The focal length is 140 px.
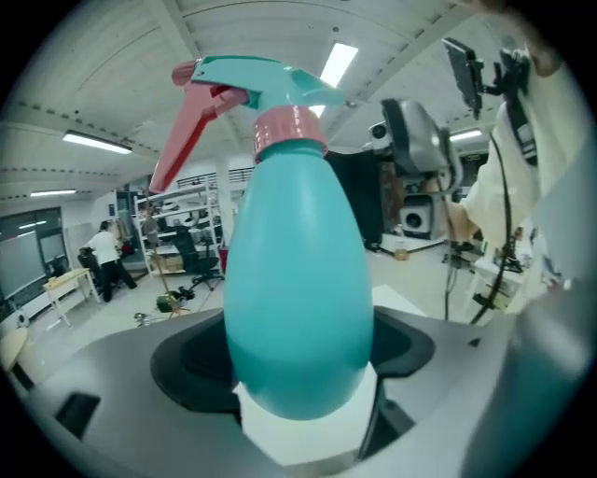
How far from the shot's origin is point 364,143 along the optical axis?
11.035 feet

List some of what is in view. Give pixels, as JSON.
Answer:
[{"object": "spray bottle", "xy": [299, 281]}]
